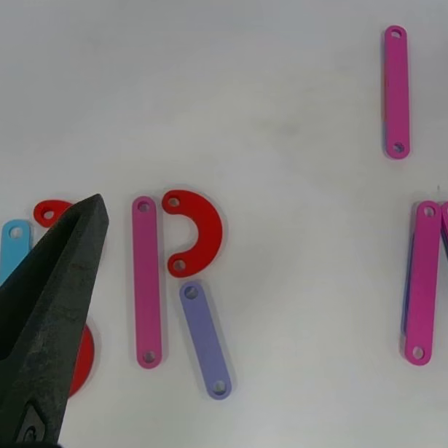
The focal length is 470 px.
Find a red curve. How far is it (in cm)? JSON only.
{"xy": [209, 231], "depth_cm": 36.7}
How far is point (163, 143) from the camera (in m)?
0.389
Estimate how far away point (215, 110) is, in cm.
40.1
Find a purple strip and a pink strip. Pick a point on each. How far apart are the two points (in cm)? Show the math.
Purple strip: pixel (204, 337), depth ≈ 34.3 cm
Pink strip: pixel (146, 283), depth ≈ 35.0 cm
Gap in the image plane ≈ 5.8 cm
Depth gap = 35.0 − 34.3 = 0.7 cm
Distance = √(gap in the image plane² + depth gap²) = √(5.8² + 0.7²) = 5.8 cm
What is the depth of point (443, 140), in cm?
41.2
